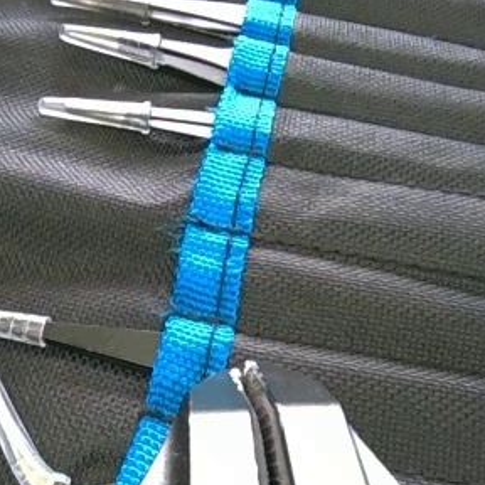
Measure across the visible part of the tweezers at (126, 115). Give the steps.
Actual span ≈ 4.0 cm
Edge pixels: (37, 108), (213, 123)
Span in pixels = √((213 - 37)² + (123 - 108)²) = 177 px
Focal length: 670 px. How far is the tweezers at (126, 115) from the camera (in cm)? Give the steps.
Distance = focal length · actual span / span in pixels = 670 · 4.0 / 177 = 15.1 cm
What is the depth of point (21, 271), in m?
0.127
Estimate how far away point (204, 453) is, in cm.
7.0
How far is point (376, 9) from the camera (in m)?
0.174
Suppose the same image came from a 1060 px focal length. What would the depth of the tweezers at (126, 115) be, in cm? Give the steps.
Distance = focal length · actual span / span in pixels = 1060 · 4.0 / 177 = 24.0 cm
